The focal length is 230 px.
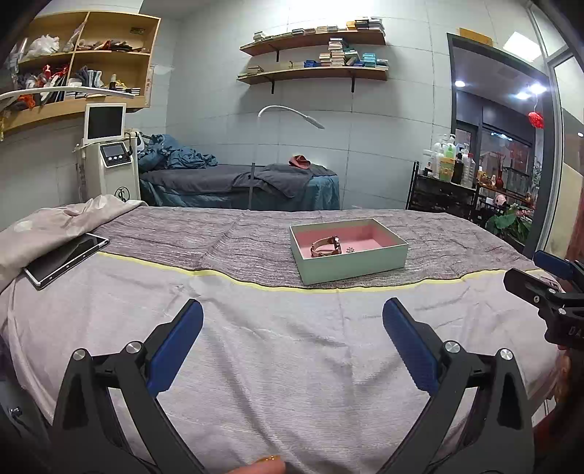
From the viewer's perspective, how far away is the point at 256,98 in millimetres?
1704

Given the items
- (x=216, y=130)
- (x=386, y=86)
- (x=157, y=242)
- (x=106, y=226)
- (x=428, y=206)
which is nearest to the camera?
(x=157, y=242)

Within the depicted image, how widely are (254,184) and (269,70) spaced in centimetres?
117.1

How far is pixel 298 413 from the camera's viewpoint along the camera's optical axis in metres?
0.155

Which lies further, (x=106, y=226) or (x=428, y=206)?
(x=428, y=206)

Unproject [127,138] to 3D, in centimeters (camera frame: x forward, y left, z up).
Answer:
(114.9, 114.1, 67.6)

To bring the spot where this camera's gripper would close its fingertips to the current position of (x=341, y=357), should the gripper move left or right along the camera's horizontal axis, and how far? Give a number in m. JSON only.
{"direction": "right", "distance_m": 0.053}

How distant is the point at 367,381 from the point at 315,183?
3.413 feet

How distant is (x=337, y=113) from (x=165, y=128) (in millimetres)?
2249

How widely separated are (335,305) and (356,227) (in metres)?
0.242

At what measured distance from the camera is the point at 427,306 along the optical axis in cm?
27.6

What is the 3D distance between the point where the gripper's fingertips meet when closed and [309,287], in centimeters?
23.0

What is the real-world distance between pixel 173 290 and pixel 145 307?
56 millimetres

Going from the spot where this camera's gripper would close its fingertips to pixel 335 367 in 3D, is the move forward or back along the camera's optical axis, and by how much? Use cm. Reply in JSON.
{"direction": "forward", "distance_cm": 7.1}

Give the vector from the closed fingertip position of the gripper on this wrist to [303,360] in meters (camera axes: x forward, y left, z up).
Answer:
(0.082, -0.013, -0.098)

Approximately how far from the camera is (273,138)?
1.757m

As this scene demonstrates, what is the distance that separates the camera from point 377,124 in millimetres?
1358

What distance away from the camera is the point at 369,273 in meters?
0.373

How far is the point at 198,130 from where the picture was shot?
2.108m

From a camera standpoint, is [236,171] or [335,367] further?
[236,171]

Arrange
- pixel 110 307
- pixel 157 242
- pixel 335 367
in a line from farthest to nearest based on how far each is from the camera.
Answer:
pixel 157 242 → pixel 110 307 → pixel 335 367

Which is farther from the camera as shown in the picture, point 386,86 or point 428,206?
point 386,86

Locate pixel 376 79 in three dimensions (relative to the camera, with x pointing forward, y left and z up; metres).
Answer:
(1.227, -0.606, 1.108)

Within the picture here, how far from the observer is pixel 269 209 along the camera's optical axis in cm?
111.9

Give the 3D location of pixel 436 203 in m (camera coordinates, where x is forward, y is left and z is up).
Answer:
(0.929, -0.713, 0.159)

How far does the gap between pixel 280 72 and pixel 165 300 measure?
1725 millimetres

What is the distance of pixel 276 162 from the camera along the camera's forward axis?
182.1 cm
